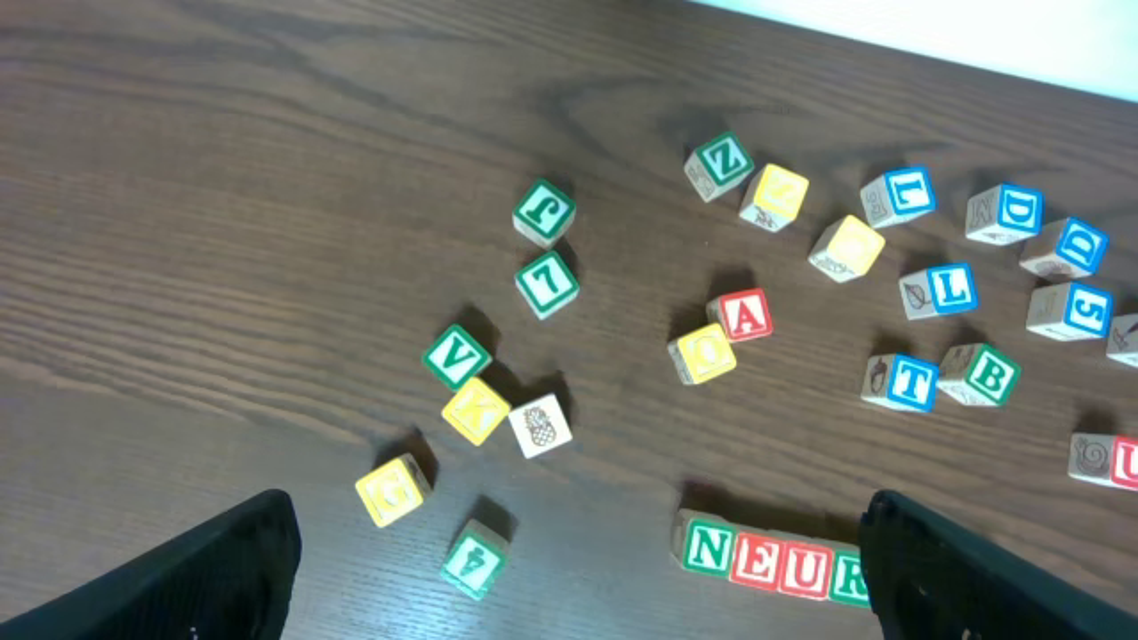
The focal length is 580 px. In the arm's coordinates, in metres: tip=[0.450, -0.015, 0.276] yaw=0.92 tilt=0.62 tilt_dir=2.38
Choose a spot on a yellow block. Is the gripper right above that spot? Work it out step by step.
Yellow block: at (475, 409)
Going straight down, the gripper lands at: (536, 443)
Error right in the picture ≈ -0.037 m
Error up in the picture ≈ 0.019 m
Picture right, in the arm's axes = (cos(yaw), sin(yaw)) = (cos(0.92), sin(0.92)) = (0.606, 0.796)
Picture up, in the arm's axes = (-sin(yaw), cos(yaw)) = (-0.796, 0.606)
Move = error right * picture right + error up * picture up = -0.037 * (0.606, 0.796) + 0.019 * (-0.796, 0.606) = (-0.038, -0.018) m
Target = tip + move = (0.450, -0.015) + (-0.038, -0.018) = (0.412, -0.033) m
Distance to move = sqrt((-0.038)^2 + (-0.018)^2) = 0.042 m
Lined up (within 0.02 m)? 0.042 >= 0.02, so no
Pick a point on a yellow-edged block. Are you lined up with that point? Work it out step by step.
Yellow-edged block: at (393, 488)
Going straight down, the gripper lands at: (536, 443)
Error right in the picture ≈ -0.082 m
Error up in the picture ≈ -0.027 m
Picture right, in the arm's axes = (cos(yaw), sin(yaw)) = (cos(0.92), sin(0.92)) = (0.606, 0.796)
Picture up, in the arm's axes = (-sin(yaw), cos(yaw)) = (-0.796, 0.606)
Move = error right * picture right + error up * picture up = -0.082 * (0.606, 0.796) + (-0.027) * (-0.796, 0.606) = (-0.028, -0.082) m
Target = tip + move = (0.450, -0.015) + (-0.028, -0.082) = (0.422, -0.097) m
Distance to move = sqrt((-0.028)^2 + (-0.082)^2) = 0.087 m
Lined up (within 0.02 m)? 0.087 >= 0.02, so no
